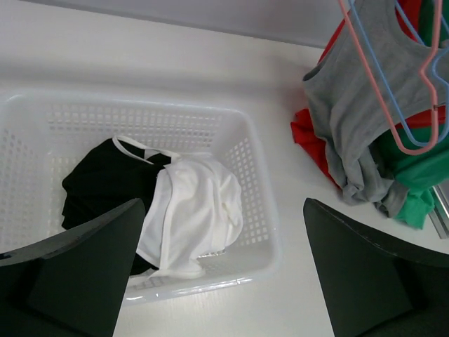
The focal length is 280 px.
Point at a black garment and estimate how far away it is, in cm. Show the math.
Location: (108, 178)
Opposite edges: (64, 189), (164, 167)
Span in the image = sqrt((164 - 64)^2 + (189 - 167)^2) = 102 px
Real span ≈ 12.7 cm
Depth = focal length * real span / span in the image = 280 * 12.7 / 102 = 34.9 cm
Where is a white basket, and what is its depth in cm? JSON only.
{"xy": [50, 129], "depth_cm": 37.8}
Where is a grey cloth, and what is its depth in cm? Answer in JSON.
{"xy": [348, 119], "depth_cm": 48.6}
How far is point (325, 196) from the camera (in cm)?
57.5
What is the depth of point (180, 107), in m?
0.409
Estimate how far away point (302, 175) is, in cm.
57.5
